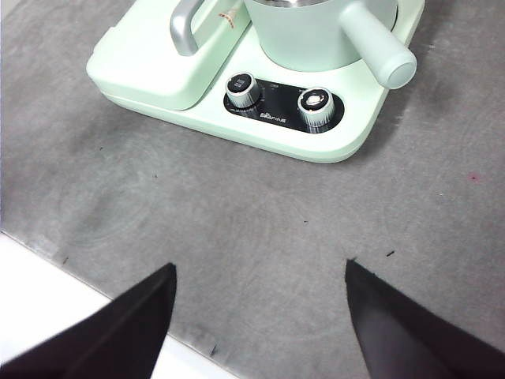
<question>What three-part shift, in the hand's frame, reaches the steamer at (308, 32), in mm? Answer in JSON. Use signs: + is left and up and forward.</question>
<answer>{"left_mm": -45, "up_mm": 87, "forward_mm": 257}</answer>
